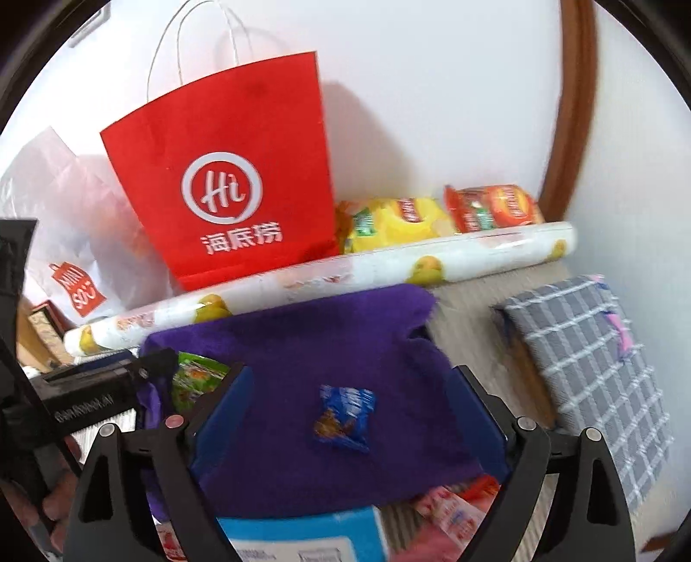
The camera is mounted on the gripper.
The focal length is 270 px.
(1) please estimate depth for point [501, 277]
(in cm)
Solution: about 34.1 cm
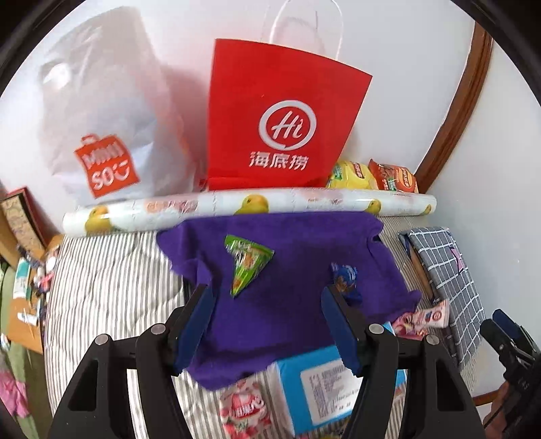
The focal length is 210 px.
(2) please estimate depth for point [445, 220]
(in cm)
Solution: about 52.9 cm
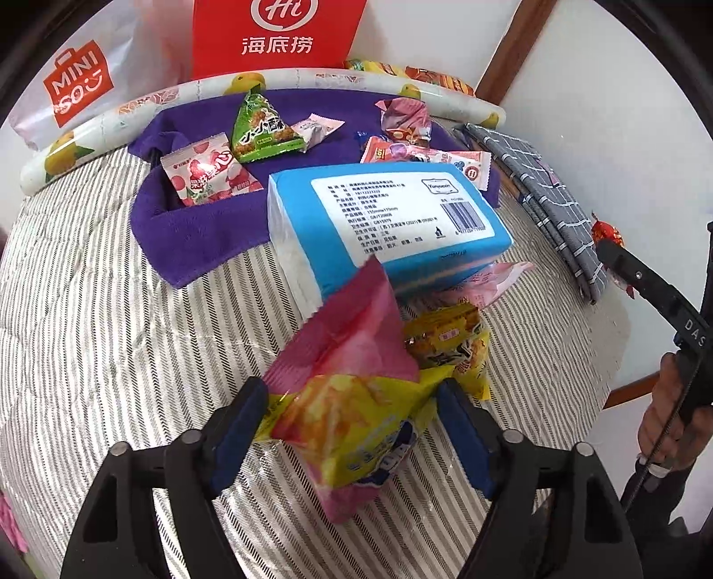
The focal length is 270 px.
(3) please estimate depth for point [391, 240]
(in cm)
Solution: about 13.7 cm
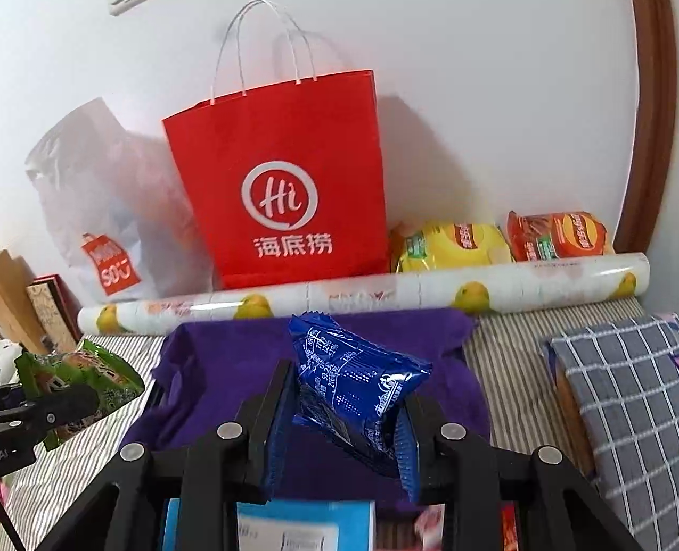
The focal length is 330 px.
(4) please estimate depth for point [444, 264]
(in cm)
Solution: about 40.3 cm
